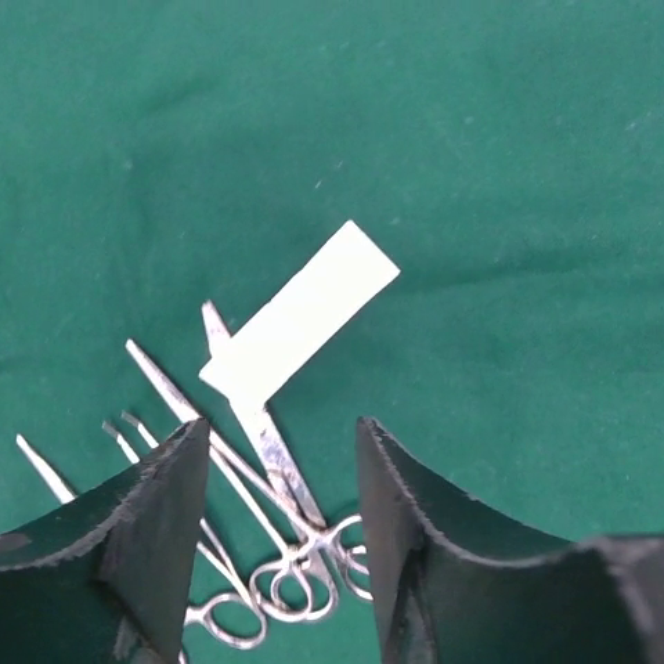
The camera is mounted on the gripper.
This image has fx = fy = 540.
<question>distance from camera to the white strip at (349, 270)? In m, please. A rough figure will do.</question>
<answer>0.17</answer>
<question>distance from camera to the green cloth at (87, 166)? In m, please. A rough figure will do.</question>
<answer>0.17</answer>
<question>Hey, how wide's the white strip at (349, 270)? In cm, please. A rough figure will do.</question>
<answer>2</answer>
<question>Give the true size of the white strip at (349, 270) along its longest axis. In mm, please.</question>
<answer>72</answer>
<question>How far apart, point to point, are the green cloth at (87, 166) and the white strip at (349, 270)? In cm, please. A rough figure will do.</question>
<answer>9</answer>
